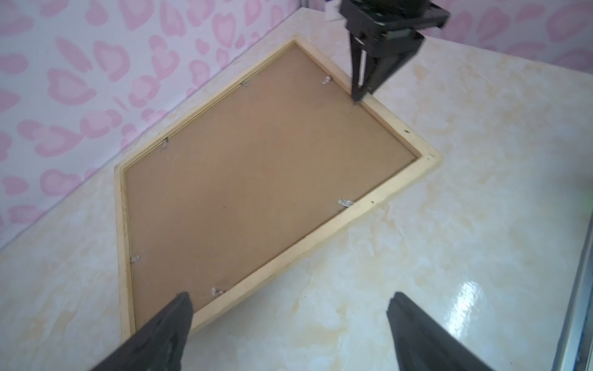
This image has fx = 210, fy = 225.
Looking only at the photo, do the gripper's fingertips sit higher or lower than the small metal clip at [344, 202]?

lower

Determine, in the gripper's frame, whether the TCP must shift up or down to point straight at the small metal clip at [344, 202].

down

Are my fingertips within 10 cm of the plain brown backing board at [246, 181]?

no

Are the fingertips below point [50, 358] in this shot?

no

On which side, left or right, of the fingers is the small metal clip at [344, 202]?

right

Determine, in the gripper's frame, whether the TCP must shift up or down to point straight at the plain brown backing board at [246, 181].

down

